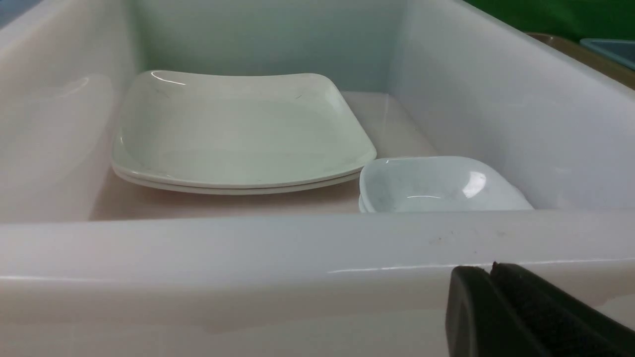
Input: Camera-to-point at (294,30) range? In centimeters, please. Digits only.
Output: 57.2
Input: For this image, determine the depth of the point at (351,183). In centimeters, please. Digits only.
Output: 42.7
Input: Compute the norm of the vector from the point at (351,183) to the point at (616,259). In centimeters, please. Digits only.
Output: 28.5
